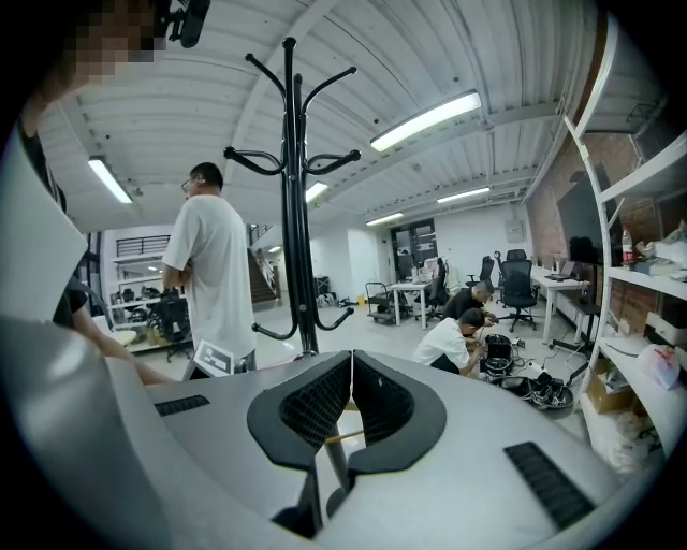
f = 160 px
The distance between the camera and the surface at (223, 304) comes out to 0.58 m.
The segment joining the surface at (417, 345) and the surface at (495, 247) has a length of 3.87 m.
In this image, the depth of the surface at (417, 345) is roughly 2.09 m.
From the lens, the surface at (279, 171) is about 0.27 m away.
